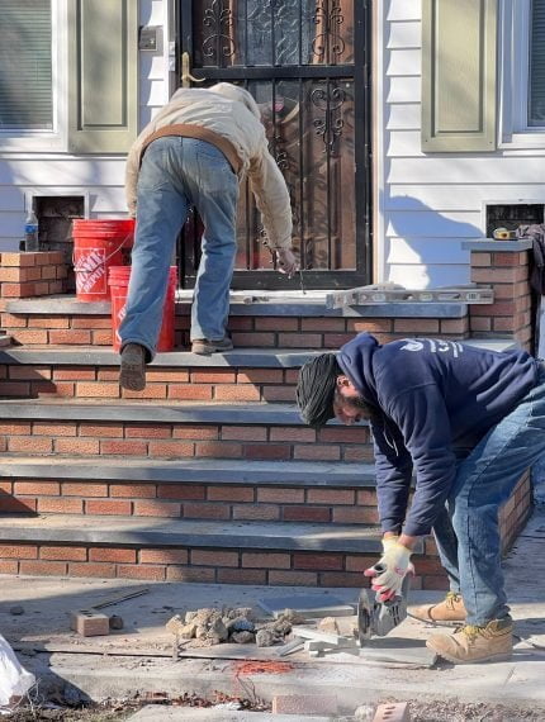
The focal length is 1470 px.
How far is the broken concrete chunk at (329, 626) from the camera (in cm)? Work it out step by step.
Edges: (317, 625), (338, 625)
Real size ≈ 8.3 cm
Size in the image = 338 - 317 = 21 px
Distance = focal length × real size / size in the image = 1470 × 8.3 / 21 = 581.0 cm
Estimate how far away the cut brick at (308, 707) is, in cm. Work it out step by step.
Edges: (271, 703), (337, 706)
Real size ≈ 22.8 cm
Size in the image = √((337 - 271)² + (706 - 703)²) = 66 px
Distance = focal length × real size / size in the image = 1470 × 22.8 / 66 = 507.8 cm
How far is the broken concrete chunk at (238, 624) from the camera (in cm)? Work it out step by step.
Edges: (226, 625), (254, 624)
Real size ≈ 11.1 cm
Size in the image = √((254 - 226)² + (625 - 624)²) = 28 px
Distance = focal length × real size / size in the image = 1470 × 11.1 / 28 = 582.8 cm
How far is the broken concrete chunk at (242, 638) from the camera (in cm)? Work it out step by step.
Edges: (230, 637), (255, 637)
Real size ≈ 9.5 cm
Size in the image = 255 - 230 = 25 px
Distance = focal length × real size / size in the image = 1470 × 9.5 / 25 = 558.6 cm
